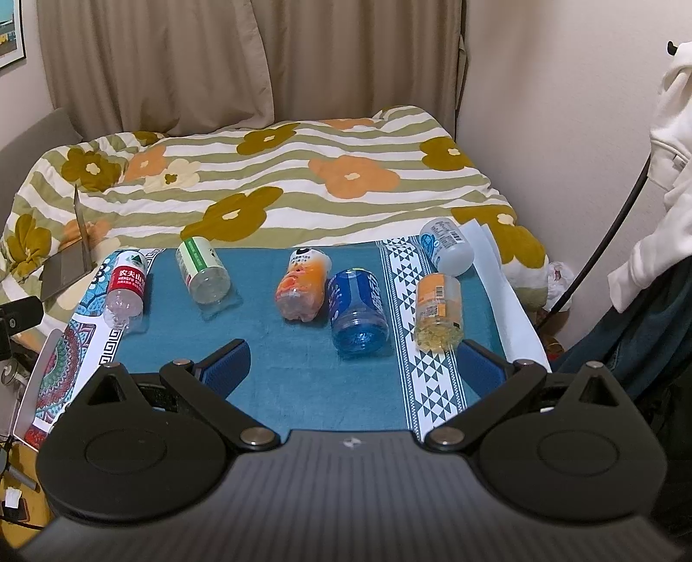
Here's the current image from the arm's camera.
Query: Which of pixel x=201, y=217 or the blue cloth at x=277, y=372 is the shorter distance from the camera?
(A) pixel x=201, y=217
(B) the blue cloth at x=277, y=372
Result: (B) the blue cloth at x=277, y=372
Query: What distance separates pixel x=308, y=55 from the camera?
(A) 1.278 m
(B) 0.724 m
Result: (A) 1.278 m
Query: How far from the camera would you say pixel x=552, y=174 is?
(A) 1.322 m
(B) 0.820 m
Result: (B) 0.820 m
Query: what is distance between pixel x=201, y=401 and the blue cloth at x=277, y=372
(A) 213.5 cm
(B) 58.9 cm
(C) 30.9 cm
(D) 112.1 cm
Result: (C) 30.9 cm
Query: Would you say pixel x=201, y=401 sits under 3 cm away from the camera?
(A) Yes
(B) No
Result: (B) No
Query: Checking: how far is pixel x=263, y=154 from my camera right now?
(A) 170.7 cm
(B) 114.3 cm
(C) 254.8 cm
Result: (B) 114.3 cm
